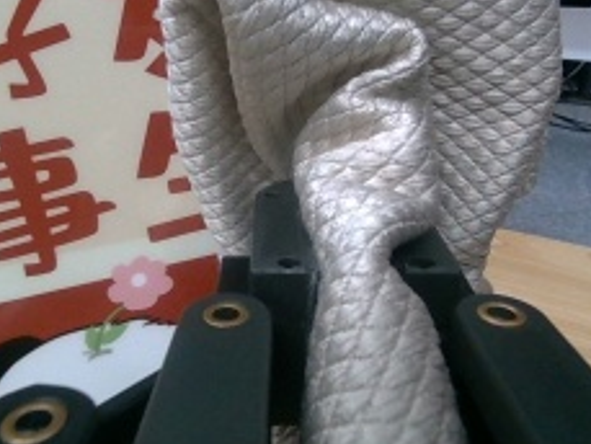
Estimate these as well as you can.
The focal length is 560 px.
1. In this image, is the spot at x=27, y=347 over 26cm away from the camera? Reply YES or NO.
NO
2. What's the range from the camera to the spot at x=538, y=280?
The distance between the lens and the spot at x=538, y=280 is 41.7cm.
3. How far is it from the spot at x=569, y=37 over to the spot at x=401, y=21?
Between the spot at x=569, y=37 and the spot at x=401, y=21, the distance is 179.9cm.
4. How far back from the lens is the spot at x=569, y=37?
The camera is separated from the spot at x=569, y=37 by 162.9cm.
5. Give an estimate of the distance between the spot at x=481, y=427 and the spot at x=424, y=130.
The real-world distance between the spot at x=481, y=427 and the spot at x=424, y=130 is approximately 4.4cm.
6. what's the real distance the spot at x=292, y=99 to the spot at x=538, y=280
The distance separating the spot at x=292, y=99 and the spot at x=538, y=280 is roughly 37.8cm.
7. What's the distance to the spot at x=481, y=427 from the camera position?
The depth of the spot at x=481, y=427 is 6.6cm.
8. What's the distance to the spot at x=424, y=130 from the camera position?
The distance between the lens and the spot at x=424, y=130 is 8.9cm.
